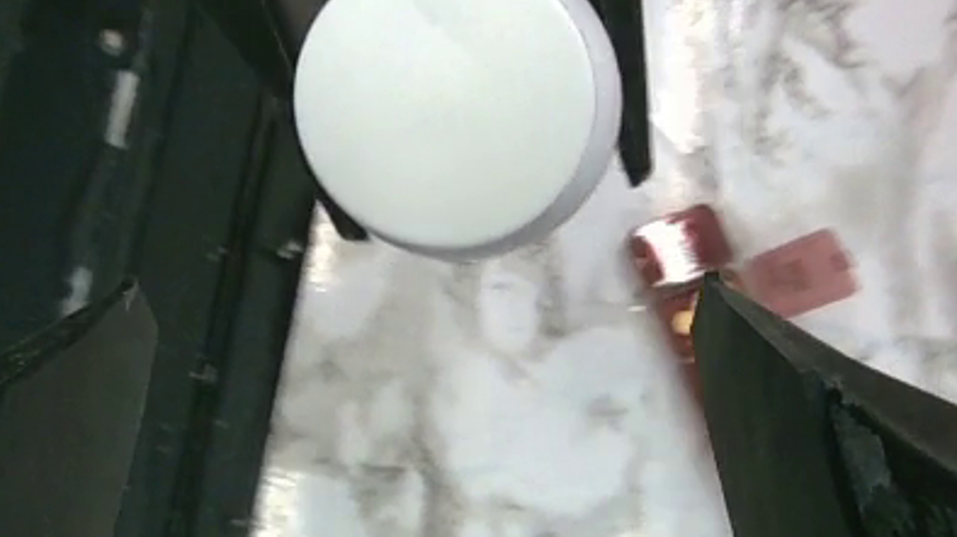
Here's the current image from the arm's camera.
how much further forward from fingertips to the white cap
Measure in cm.
0.7 cm

How far left or right of the fingertips is the white cap? Measure in cm.
0.6 cm right

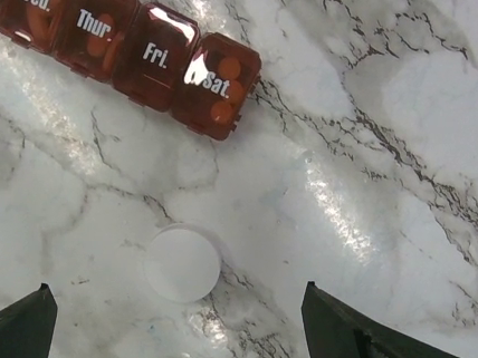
how much further forward from fingertips to the white round cap
a: 10.1 cm
b: 2.7 cm
c: 19.4 cm
d: 5.3 cm
d

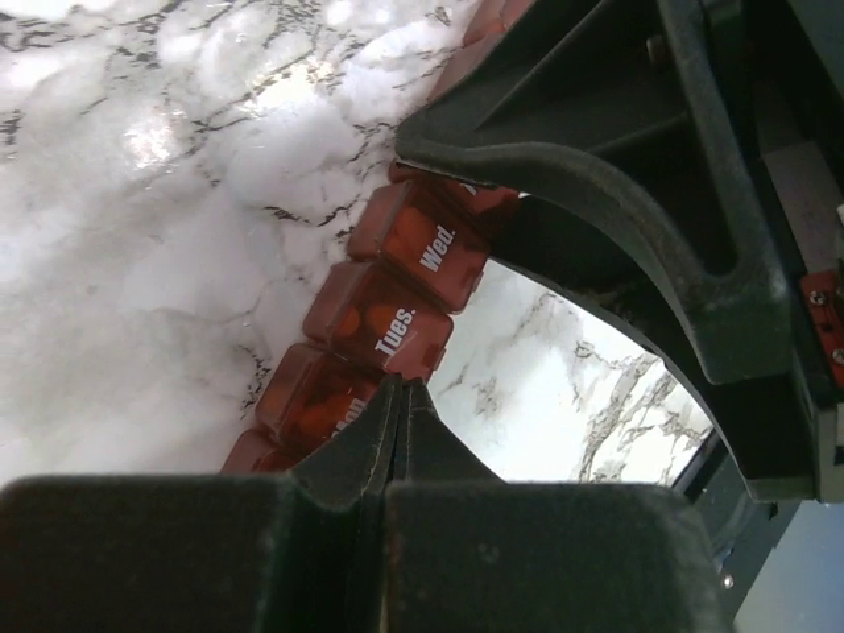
how much further forward from fingertips to the cap seen at [367, 313]
Measure in cm.
1.4 cm

